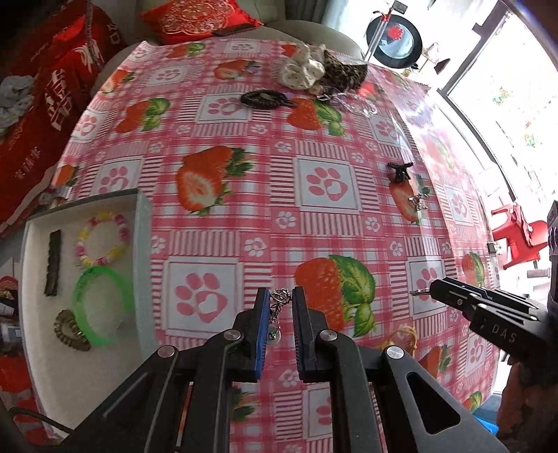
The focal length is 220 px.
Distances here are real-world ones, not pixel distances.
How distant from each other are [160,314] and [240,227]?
113 mm

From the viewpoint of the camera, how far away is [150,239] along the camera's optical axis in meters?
0.181

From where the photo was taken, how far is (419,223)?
24.0cm

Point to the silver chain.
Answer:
(277, 307)

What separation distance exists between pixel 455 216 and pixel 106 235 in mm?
473

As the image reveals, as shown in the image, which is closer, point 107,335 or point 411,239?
point 107,335

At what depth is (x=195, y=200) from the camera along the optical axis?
204 mm

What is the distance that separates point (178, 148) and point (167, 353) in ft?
0.761

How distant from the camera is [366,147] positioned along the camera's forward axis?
0.266 m

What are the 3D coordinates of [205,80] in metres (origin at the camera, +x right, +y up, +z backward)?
(-0.125, 0.263, -0.271)

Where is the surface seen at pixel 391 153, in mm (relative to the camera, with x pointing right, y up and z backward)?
(163, 125, -272)

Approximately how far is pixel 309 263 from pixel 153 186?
18.4 cm

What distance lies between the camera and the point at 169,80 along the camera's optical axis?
0.867 ft

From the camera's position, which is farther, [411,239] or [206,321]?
[411,239]

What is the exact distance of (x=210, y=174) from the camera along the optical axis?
0.215 m

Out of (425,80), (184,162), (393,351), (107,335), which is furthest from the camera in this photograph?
(425,80)

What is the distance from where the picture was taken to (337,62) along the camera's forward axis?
0.280 m

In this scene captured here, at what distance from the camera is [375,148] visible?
0.884 ft
